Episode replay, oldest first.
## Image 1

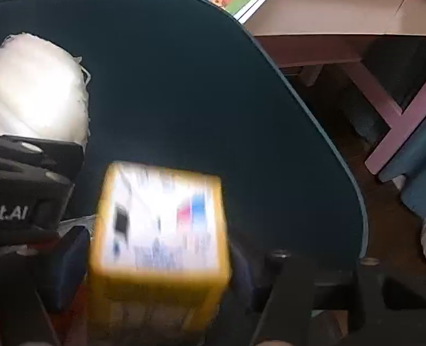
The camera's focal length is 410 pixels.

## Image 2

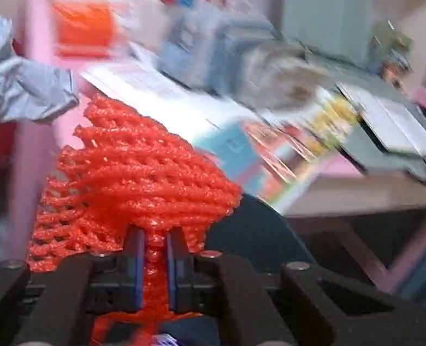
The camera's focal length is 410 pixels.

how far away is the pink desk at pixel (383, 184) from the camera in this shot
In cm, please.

~65.2 cm

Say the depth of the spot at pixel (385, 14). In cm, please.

~115.7 cm

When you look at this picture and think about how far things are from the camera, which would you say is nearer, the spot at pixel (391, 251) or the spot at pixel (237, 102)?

The spot at pixel (237, 102)

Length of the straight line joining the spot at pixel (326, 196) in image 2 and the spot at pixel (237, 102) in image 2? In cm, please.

~19.2 cm

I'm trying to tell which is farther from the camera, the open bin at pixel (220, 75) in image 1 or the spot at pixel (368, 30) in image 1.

The spot at pixel (368, 30) in image 1

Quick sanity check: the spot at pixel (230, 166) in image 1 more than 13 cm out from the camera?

Yep

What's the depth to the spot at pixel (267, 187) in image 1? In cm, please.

~26.5 cm

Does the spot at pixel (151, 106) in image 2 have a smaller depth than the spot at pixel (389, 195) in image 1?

Yep

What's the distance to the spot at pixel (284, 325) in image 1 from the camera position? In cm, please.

~6.9 cm

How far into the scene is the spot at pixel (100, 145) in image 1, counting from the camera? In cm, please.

~34.9 cm

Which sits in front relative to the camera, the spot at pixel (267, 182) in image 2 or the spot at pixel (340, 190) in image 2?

The spot at pixel (267, 182) in image 2

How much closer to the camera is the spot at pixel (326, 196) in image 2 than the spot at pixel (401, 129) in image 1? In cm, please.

58.1 cm

